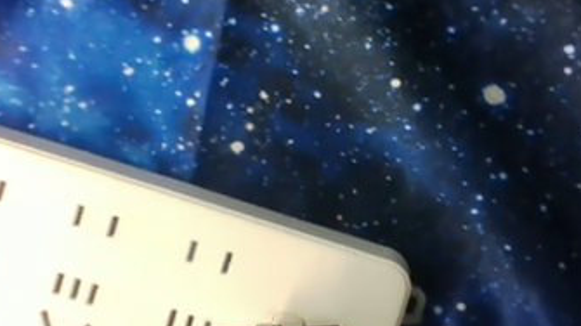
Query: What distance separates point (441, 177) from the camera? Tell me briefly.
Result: Close to 28.7 cm.
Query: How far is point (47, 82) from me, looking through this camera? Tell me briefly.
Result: That's 29.9 cm.
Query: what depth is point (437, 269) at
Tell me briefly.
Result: Approximately 29.2 cm.
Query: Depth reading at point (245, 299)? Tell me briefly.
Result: That's 27.2 cm.
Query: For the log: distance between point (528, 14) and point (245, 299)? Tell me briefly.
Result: 14.2 cm
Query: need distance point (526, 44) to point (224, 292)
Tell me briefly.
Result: That's roughly 13.9 cm.
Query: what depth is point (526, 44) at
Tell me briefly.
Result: 28.1 cm, roughly.
